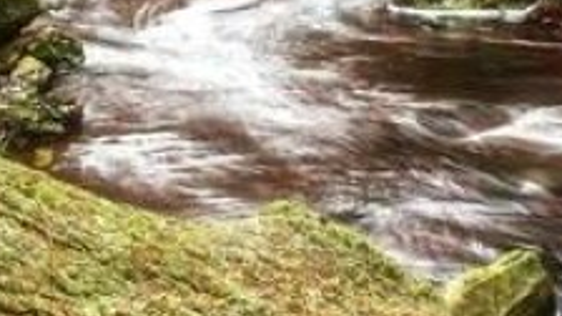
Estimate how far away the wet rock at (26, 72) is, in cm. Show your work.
Endpoints: (8, 75), (52, 74)
Actual size: about 30.6 cm
Apparent size = sqrt((52 - 8)^2 + (75 - 74)^2) = 44 px
Focal length: about 1210 px
Distance from the camera = focal length * actual size / apparent size = 1210 * 30.6 / 44 = 841.5 cm
